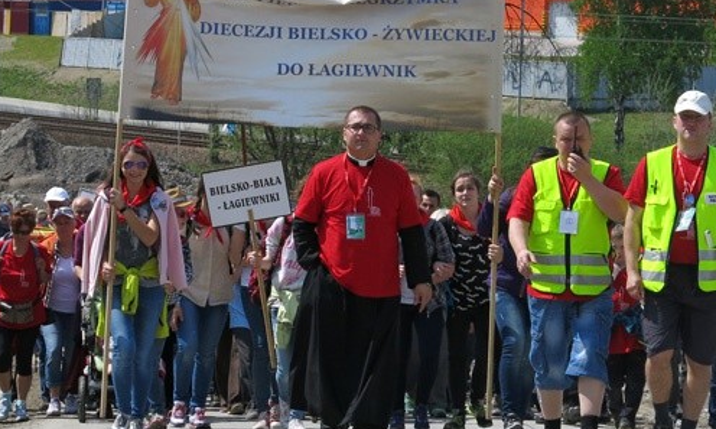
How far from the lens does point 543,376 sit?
1194cm

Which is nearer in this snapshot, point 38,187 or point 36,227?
point 36,227

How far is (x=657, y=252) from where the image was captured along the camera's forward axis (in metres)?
11.2

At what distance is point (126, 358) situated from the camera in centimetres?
1263

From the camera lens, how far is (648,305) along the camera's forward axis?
11322mm

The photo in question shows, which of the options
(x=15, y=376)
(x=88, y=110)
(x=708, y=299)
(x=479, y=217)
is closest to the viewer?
(x=708, y=299)

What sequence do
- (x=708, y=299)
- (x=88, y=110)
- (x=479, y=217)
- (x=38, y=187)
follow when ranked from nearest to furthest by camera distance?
(x=708, y=299) < (x=479, y=217) < (x=38, y=187) < (x=88, y=110)

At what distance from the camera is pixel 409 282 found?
1193cm

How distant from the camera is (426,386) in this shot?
1457 centimetres

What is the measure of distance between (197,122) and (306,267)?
2.48 metres

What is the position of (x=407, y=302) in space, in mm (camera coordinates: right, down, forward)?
(362, 640, 14327)

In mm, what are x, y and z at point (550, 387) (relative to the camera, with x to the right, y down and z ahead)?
(1167, 1049, 11945)

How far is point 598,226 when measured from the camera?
11.8 metres

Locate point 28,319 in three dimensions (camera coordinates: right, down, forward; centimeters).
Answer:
(-258, 82, 1536)

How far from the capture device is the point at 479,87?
13840mm

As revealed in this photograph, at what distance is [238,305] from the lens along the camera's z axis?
14.7 metres

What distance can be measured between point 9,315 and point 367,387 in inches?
182

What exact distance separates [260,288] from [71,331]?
276cm

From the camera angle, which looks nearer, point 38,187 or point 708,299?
point 708,299

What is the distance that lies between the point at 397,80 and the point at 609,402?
323 centimetres

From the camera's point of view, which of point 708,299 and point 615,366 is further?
point 615,366

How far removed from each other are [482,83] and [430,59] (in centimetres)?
40

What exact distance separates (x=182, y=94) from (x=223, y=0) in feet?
2.42
